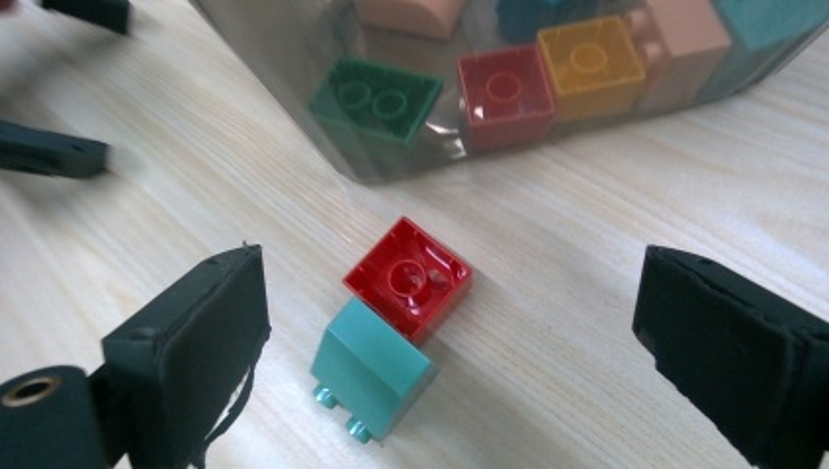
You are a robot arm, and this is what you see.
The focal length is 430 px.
- When the red brick at column 409, row 276 is moved to the teal brick at column 372, row 370, is the motion up or down in the image?
- down
- Looking at this image, is the teal brick at column 372, row 370 narrow enough for a gripper whose fingers open to 10 millimetres?
- no
